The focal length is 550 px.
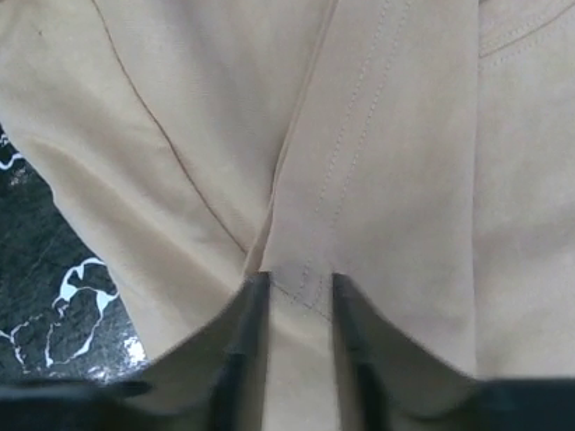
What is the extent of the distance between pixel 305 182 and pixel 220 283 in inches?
1.71

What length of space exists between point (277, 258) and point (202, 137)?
0.146 feet

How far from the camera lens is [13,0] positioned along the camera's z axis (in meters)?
0.166

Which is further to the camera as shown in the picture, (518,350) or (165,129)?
(518,350)

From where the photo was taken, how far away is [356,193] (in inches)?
7.30

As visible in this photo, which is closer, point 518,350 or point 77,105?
point 77,105

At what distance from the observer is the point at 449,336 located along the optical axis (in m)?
0.188

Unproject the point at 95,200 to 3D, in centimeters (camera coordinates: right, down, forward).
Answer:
(-6.1, -0.5, 17.6)

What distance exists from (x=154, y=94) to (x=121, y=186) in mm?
32

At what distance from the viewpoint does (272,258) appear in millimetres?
172

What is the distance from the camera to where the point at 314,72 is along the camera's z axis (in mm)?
181

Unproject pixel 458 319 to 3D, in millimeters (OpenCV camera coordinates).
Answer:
(59, 36, 189)

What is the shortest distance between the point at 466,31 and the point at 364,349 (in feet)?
0.416

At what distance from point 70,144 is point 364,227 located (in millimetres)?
98

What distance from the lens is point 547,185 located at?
188 millimetres

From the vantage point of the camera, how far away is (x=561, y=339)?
0.194 m

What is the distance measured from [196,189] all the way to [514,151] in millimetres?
109

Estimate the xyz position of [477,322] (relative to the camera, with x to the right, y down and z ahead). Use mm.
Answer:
(68, 38, 192)

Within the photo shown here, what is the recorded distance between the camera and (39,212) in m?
0.186

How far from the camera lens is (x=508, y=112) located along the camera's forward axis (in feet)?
0.609

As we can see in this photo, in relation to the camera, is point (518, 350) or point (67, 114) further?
point (518, 350)
